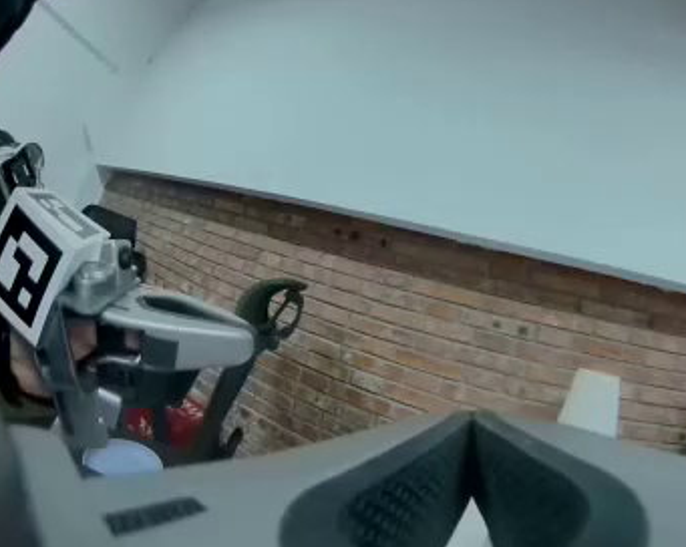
From where this photo was taken, how far away is the point at (419, 222)? Use a full sentence. The picture puts the point at (419, 222) at a depth of 88.4 centimetres.
nearer the camera? the point at (582, 196) or the point at (357, 286)
Use a full sentence. Between the point at (582, 196) and the point at (357, 286), the one more in the foreground is the point at (582, 196).
So how much further back is the point at (194, 236) than the point at (308, 298), then? Use a full sentence. The difference in camera distance, the point at (194, 236) minus the point at (308, 298), is 40.5 centimetres.
Need depth of the point at (395, 268) from the camera. Use a full sentence. The distance from the camera to the point at (395, 268) is 104.0 centimetres.
